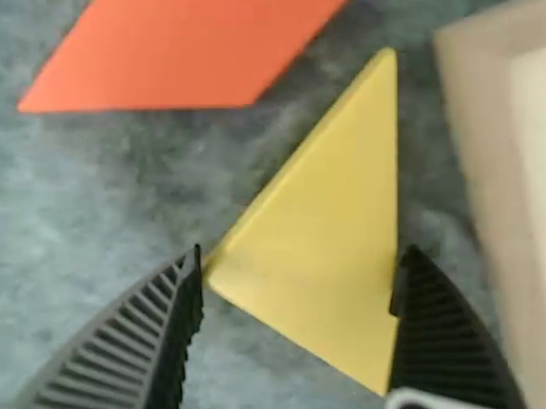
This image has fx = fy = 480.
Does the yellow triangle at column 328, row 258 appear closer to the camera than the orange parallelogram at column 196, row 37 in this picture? No.
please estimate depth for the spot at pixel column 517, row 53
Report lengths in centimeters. Approx. 9.7 centimeters.
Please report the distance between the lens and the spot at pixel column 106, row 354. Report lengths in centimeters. Approx. 8.5 centimeters.
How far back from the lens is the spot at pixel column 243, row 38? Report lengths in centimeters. Approx. 8.6 centimeters.
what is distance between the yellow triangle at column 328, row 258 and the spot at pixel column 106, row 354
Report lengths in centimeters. Approx. 5.0 centimeters.
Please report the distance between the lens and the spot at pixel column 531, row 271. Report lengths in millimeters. Approx. 118 millimeters.
